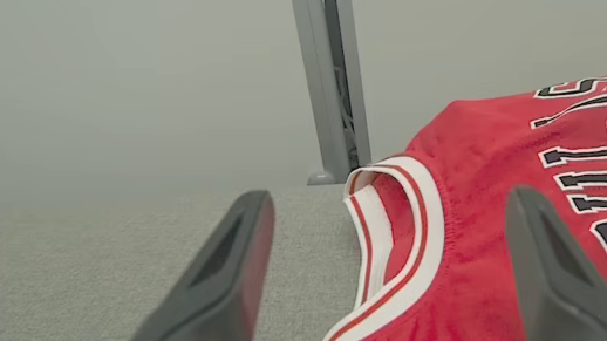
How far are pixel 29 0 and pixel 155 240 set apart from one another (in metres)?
0.456

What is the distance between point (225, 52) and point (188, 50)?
0.047 meters

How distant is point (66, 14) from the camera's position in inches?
28.94

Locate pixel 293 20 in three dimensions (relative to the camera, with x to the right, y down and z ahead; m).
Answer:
(-0.012, -0.182, 0.697)

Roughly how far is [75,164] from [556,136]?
27.73 inches

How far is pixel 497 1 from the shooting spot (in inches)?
25.41

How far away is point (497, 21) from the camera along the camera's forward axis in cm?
65.7

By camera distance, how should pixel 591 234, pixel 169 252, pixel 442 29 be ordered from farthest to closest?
pixel 442 29 > pixel 169 252 > pixel 591 234

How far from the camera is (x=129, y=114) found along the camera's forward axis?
79.1 centimetres

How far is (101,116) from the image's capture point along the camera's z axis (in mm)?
799

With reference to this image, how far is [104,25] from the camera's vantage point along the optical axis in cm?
73.5

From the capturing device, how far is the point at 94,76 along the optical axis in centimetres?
77.2

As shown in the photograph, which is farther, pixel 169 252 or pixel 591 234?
pixel 169 252

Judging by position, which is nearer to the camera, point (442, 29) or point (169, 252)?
point (169, 252)

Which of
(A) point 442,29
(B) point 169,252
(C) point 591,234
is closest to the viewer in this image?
(C) point 591,234

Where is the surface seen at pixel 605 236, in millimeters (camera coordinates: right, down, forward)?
(142, 32, 261)

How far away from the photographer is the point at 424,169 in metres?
0.329

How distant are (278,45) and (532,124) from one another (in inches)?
17.83

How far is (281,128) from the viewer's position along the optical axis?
0.771 meters

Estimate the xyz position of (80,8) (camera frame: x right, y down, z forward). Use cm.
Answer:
(-27.2, -19.9, 72.9)

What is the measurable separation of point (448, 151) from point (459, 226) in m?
0.047

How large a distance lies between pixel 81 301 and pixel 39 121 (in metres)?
0.506
